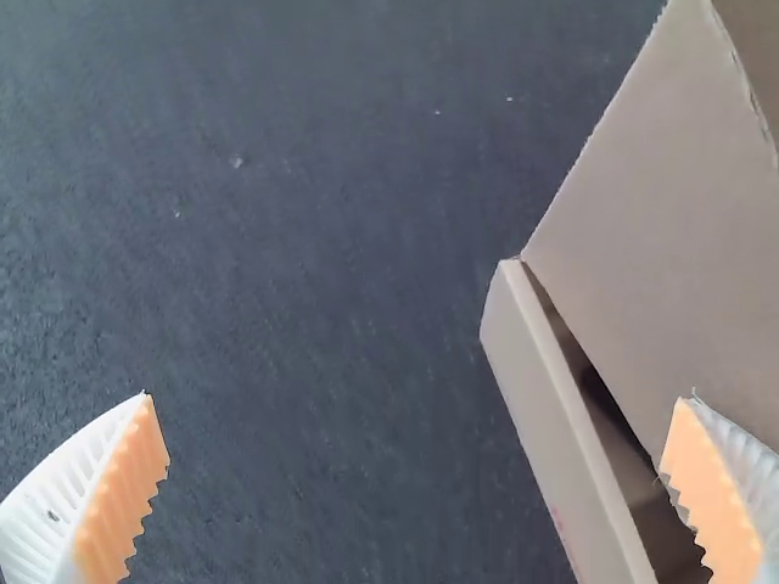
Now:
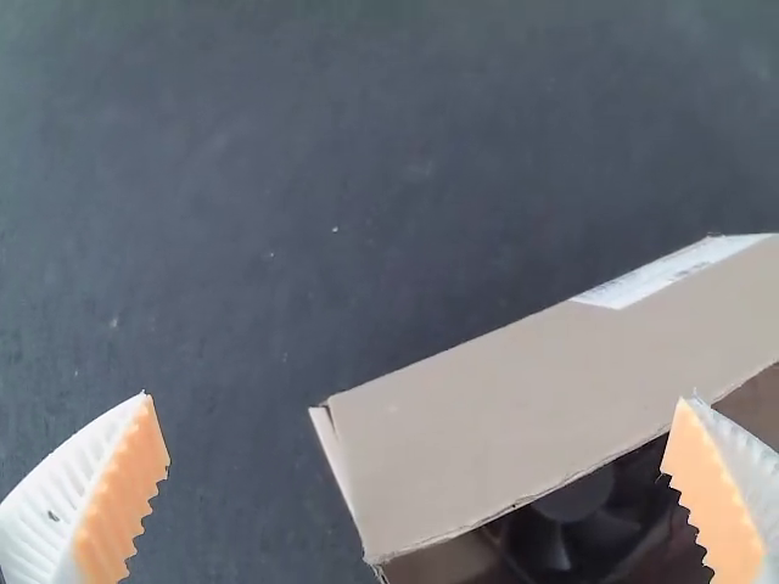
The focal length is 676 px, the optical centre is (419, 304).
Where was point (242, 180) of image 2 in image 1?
[407, 37]
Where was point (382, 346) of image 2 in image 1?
hidden
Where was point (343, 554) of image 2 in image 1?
[493, 449]
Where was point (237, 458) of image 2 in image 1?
[377, 322]
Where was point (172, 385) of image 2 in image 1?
[304, 232]
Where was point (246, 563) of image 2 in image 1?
[369, 453]
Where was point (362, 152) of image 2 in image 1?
[537, 32]
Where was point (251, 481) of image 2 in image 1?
[390, 350]
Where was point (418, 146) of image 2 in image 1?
[593, 37]
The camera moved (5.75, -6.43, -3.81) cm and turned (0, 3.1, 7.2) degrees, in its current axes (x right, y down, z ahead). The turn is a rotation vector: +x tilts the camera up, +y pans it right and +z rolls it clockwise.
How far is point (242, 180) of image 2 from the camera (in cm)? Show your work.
Same point in image 1: (407, 37)
Lens distortion: too large to triangulate
Estimated depth ≈ 35.4 cm
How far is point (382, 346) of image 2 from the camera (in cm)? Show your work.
Same point in image 1: hidden, so can't triangulate
Estimated depth ≈ 32.7 cm
